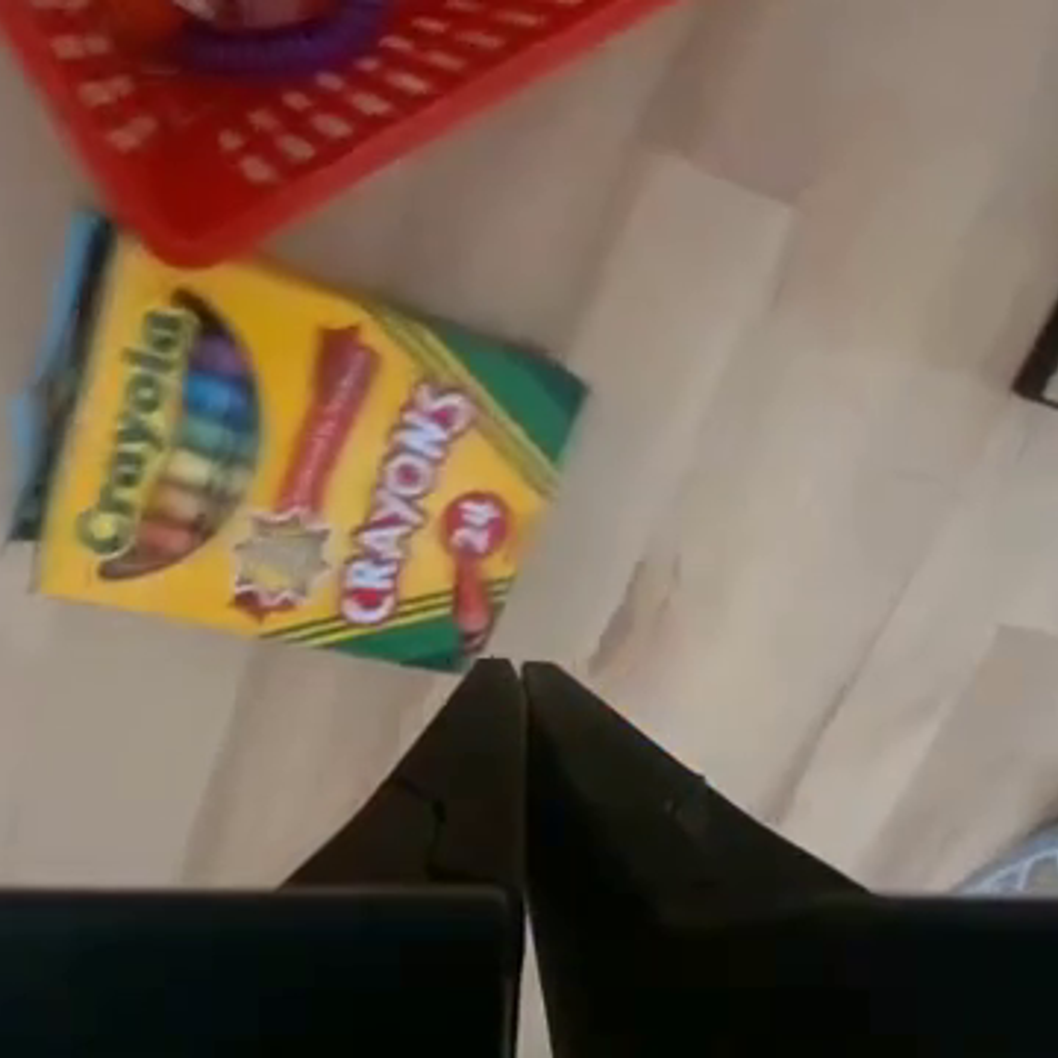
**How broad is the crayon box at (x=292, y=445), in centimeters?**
Around 7.4 centimeters.

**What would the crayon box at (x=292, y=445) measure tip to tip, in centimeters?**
Around 11.1 centimeters.

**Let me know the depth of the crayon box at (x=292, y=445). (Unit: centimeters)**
Around 19.1 centimeters.

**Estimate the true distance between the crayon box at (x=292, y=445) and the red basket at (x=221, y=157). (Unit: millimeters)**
Around 58 millimeters.

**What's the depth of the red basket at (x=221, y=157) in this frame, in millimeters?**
Around 152 millimeters.

